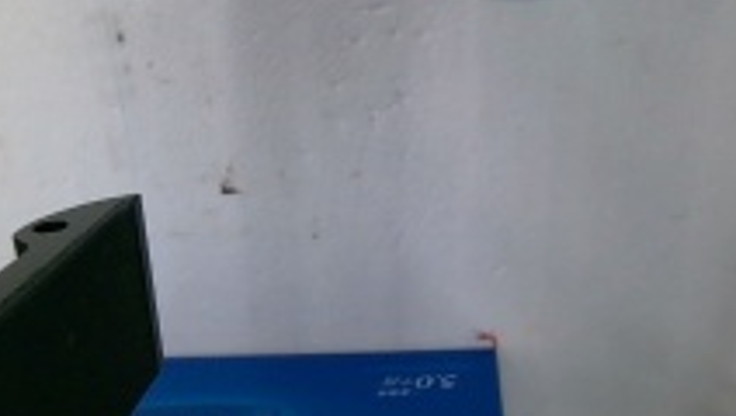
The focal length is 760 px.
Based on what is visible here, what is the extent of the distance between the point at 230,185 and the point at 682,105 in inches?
7.70

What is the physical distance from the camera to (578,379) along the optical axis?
0.35 m

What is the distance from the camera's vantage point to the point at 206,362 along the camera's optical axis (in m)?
0.36

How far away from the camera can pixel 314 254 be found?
342 millimetres

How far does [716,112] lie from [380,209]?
149mm

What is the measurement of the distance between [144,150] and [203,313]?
7.9 centimetres

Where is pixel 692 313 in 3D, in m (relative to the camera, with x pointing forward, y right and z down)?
(0.334, 0.149, 0.049)

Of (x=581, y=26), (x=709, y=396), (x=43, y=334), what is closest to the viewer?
(x=43, y=334)

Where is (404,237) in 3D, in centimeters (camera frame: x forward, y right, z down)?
(33.5, 1.7, 1.3)

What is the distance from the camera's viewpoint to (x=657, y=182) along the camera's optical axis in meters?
0.32

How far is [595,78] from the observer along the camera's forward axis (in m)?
0.30

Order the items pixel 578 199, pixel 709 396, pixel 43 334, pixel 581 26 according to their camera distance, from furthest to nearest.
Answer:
pixel 709 396
pixel 578 199
pixel 581 26
pixel 43 334

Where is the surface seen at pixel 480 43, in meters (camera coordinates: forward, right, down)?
(0.305, 0.046, -0.067)

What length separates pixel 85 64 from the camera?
0.33 m

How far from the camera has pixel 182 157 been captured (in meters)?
0.33

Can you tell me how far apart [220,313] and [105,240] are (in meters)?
0.27

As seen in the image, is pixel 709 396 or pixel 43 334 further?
pixel 709 396

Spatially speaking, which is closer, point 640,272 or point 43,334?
point 43,334

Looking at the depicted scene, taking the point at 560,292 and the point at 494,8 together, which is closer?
the point at 494,8

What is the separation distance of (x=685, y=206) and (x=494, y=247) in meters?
0.09

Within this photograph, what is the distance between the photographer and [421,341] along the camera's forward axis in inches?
13.79

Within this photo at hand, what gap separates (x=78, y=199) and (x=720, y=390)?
309 mm

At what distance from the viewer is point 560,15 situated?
29.9 cm
